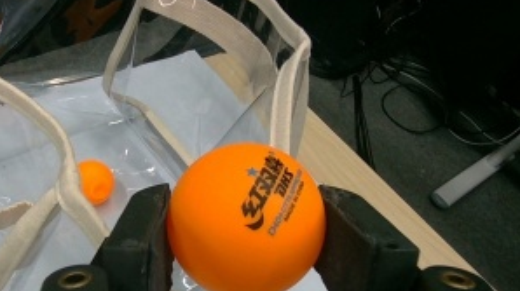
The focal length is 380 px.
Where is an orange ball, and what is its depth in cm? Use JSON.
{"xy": [96, 173], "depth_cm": 32.7}
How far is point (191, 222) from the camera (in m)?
0.084
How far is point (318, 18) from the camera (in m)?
1.488
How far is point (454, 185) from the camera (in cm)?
129.8
